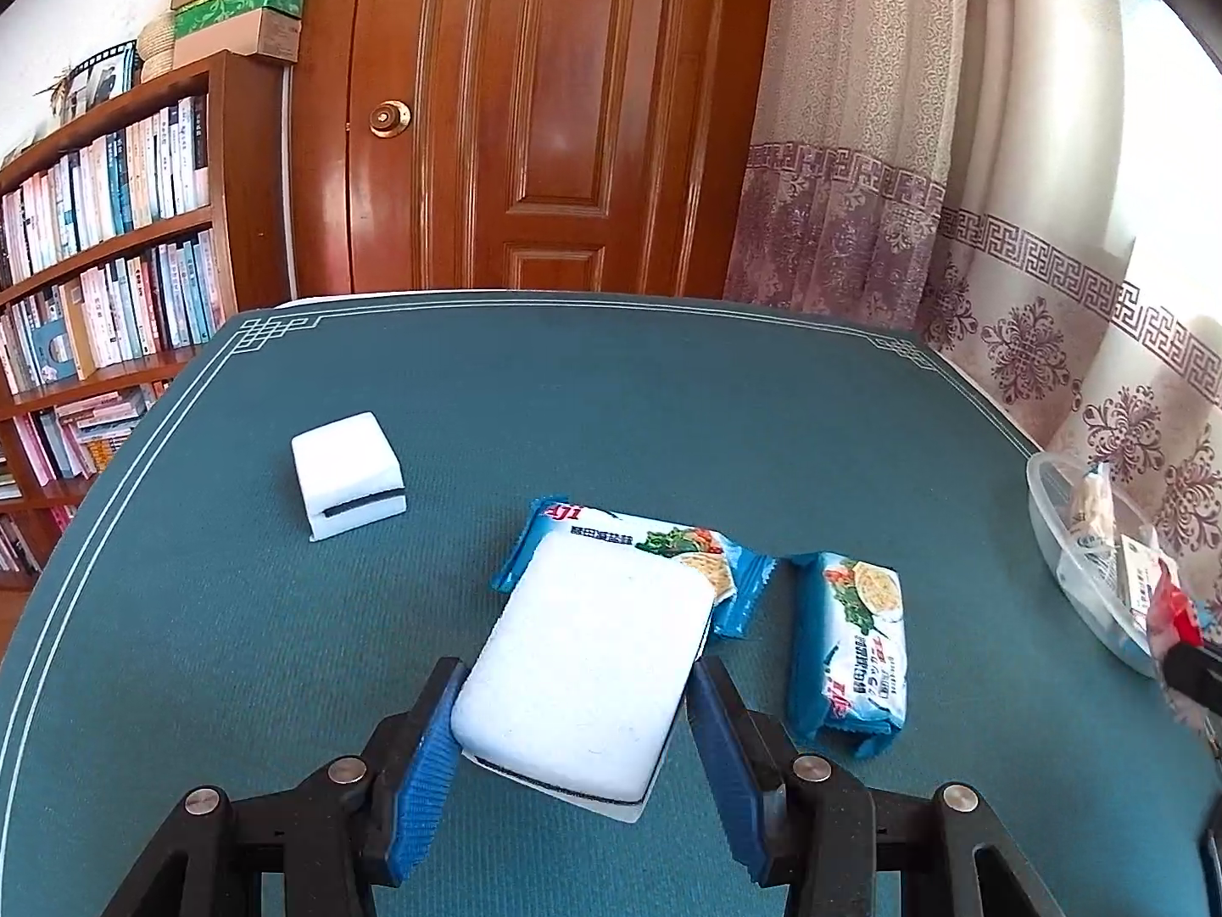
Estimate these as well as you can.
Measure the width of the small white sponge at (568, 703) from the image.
43 millimeters
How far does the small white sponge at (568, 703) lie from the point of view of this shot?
104 millimeters
